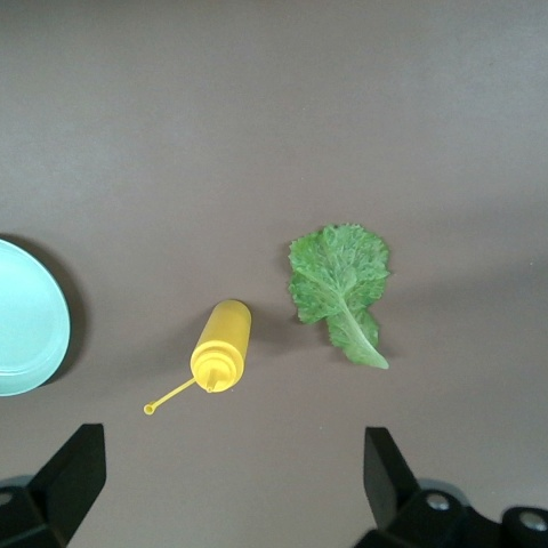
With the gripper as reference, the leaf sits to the right.
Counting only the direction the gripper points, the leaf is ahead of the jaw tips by 13.1 in.
